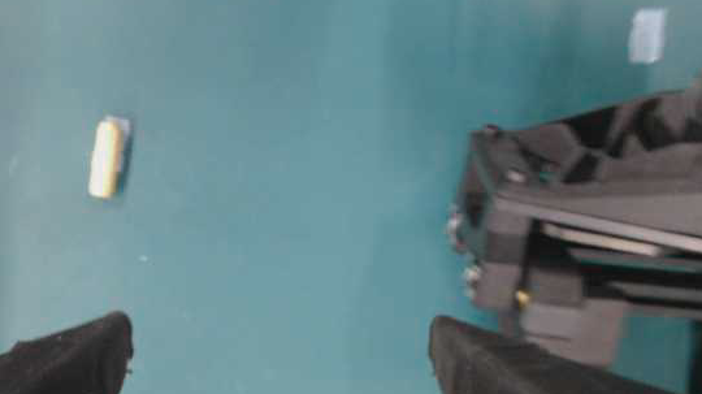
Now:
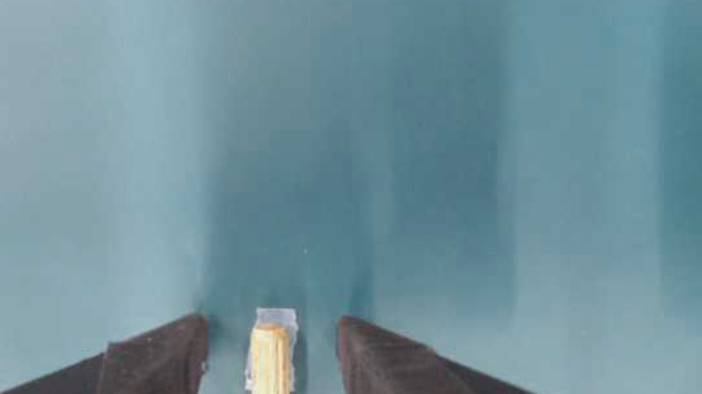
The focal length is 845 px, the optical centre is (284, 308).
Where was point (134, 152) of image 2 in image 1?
[50, 9]
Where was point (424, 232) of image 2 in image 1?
[215, 86]
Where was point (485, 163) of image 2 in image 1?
[256, 51]
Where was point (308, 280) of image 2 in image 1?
[141, 104]
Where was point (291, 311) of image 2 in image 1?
[128, 121]
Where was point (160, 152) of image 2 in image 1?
[65, 11]
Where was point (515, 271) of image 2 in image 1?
[267, 120]
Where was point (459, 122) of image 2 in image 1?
[244, 24]
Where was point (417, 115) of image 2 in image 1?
[220, 16]
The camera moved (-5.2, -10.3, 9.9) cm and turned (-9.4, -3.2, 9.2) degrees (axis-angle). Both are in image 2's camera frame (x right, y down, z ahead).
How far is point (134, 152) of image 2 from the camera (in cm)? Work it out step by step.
Same point in image 1: (50, 9)
Lens distortion: small
With the camera's turn undone = (50, 9) rotated by (9.4, 3.2, -9.2) degrees = (27, -110)
Parallax in y = -110 - 152 = -262 px
Pixels from centre = -110 - 308 = -418 px
Depth = (focal length * move down - pixels from centre * move ahead) / parallax = (845 * (-10.3) - (-418) * 9.9) / (-262) = (-8703.5 - (-4138.2)) / (-262) = -4565.3 / (-262) = 17.4 cm
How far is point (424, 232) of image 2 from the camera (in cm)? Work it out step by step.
Same point in image 1: (215, 86)
Lens distortion: small
With the camera's turn undone = (215, 86) rotated by (9.4, 3.2, -9.2) degrees = (212, -57)
Parallax in y = -57 - 232 = -289 px
Pixels from centre = -57 - 308 = -365 px
Depth = (focal length * move down - pixels from centre * move ahead) / parallax = (845 * (-10.3) - (-365) * 9.9) / (-289) = (-8703.5 - (-3613.5)) / (-289) = -5090 / (-289) = 17.6 cm
